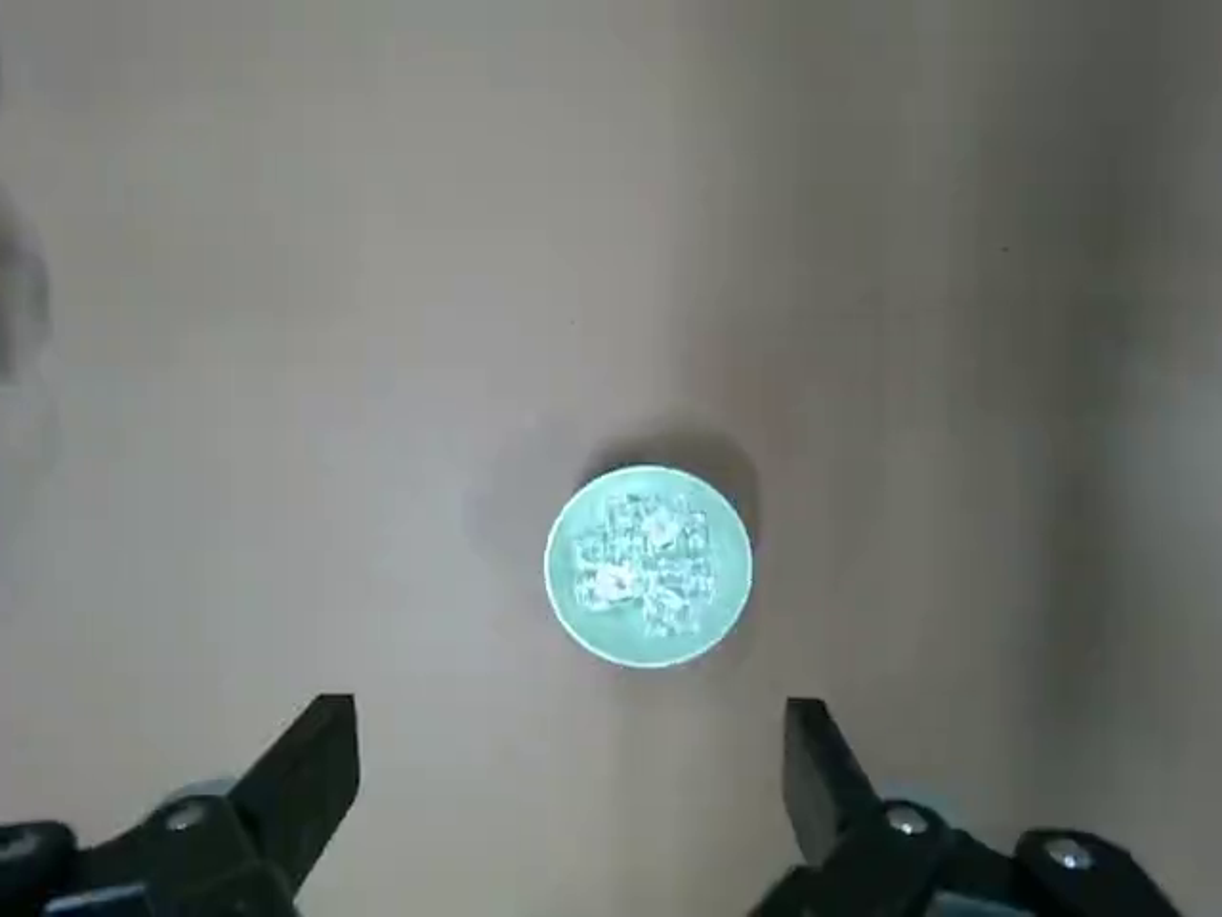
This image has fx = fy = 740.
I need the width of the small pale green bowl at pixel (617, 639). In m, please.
0.138 m.

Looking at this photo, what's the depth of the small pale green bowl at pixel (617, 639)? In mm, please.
506 mm.

